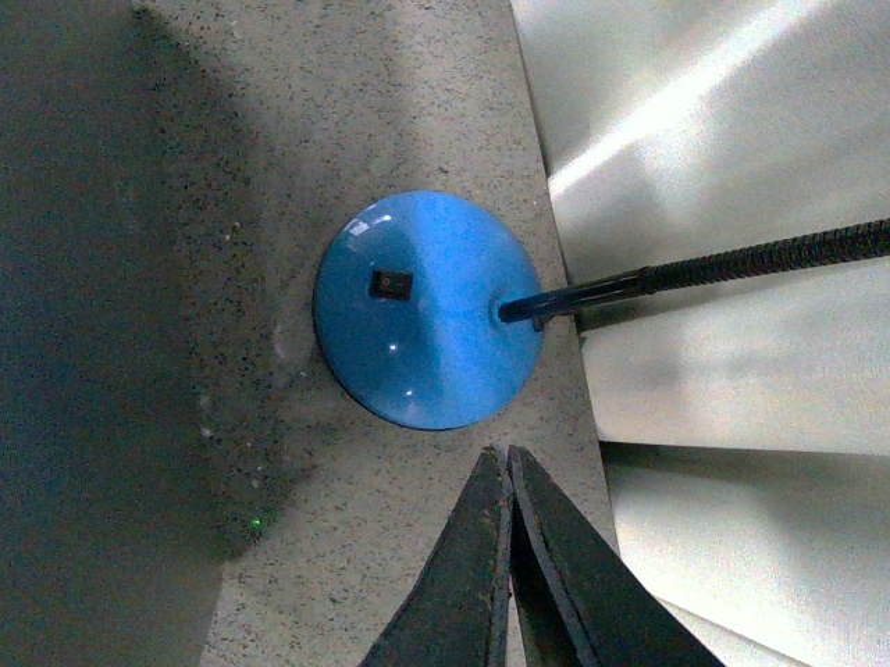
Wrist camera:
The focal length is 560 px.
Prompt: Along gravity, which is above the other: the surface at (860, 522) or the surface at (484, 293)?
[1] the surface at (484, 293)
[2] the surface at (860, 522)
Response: 2

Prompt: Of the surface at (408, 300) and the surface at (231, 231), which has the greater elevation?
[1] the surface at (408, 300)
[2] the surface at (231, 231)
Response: 1

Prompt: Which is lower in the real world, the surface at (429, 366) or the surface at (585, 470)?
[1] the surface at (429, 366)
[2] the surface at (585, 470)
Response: 2

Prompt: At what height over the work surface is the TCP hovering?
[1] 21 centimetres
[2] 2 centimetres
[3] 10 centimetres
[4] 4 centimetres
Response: 1

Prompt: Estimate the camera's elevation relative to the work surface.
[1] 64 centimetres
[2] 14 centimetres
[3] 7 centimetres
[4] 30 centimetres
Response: 4

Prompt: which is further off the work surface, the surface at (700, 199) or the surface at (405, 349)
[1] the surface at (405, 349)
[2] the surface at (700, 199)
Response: 2

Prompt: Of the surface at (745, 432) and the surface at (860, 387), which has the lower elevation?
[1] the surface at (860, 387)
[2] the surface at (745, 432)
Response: 2

